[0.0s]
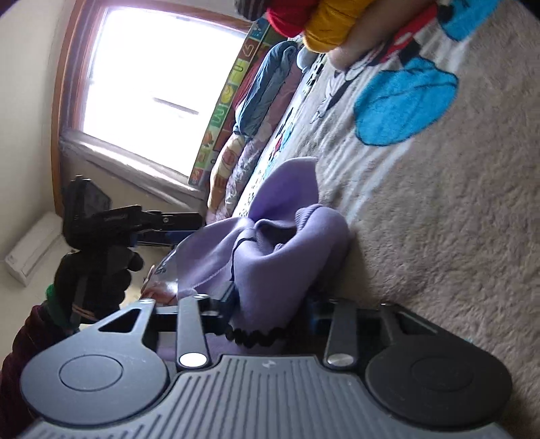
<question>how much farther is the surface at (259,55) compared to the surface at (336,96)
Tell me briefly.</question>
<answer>106.6 centimeters.</answer>
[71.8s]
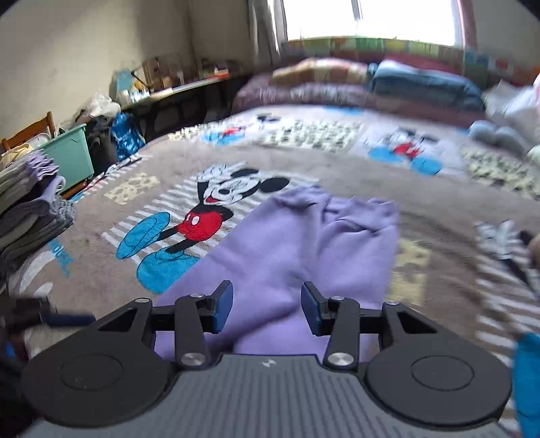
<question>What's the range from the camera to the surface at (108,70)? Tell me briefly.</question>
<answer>About 132.6 centimeters.</answer>
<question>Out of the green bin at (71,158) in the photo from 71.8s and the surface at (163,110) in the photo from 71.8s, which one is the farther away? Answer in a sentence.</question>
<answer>It would be the surface at (163,110) in the photo from 71.8s.</answer>
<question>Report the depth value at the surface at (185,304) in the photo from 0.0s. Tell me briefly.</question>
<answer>8.7 centimeters from the camera.</answer>
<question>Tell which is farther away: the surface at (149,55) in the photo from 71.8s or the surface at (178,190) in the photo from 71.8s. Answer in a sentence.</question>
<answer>My answer is the surface at (149,55) in the photo from 71.8s.</answer>
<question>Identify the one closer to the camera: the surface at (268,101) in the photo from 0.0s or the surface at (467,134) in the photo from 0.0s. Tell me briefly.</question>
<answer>the surface at (467,134) in the photo from 0.0s</answer>
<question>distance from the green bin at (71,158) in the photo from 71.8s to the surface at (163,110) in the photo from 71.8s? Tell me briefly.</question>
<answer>About 106.7 centimeters apart.</answer>
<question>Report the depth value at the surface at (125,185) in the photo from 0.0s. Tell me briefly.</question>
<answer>Maybe 195.2 centimeters.</answer>
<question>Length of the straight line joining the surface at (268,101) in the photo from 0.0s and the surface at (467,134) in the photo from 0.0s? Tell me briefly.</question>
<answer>About 121.3 centimeters, straight-line.</answer>
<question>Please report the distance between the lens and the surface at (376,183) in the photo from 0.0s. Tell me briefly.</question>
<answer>Maybe 13.4 centimeters.</answer>
